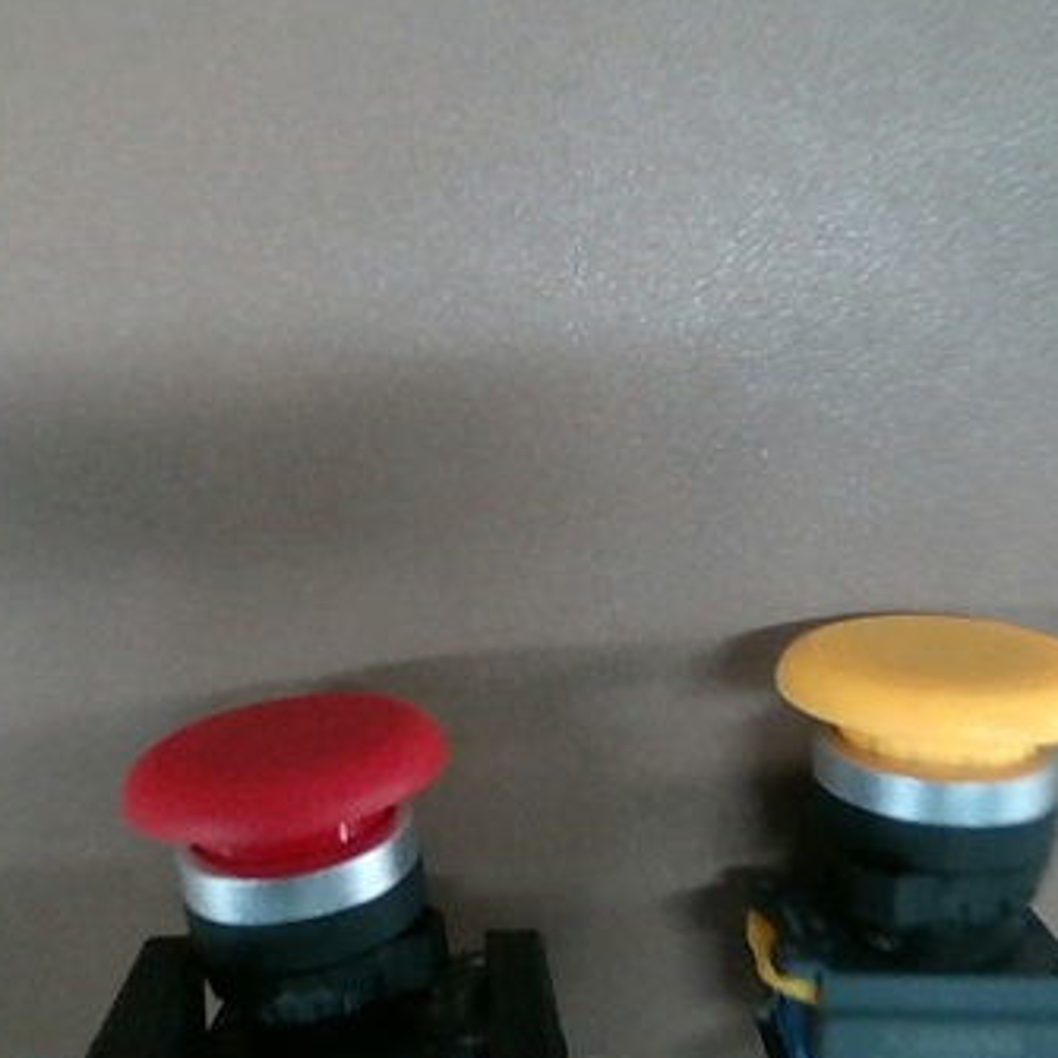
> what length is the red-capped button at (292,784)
about 1.5 inches
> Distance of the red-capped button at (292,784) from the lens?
about 5.4 inches
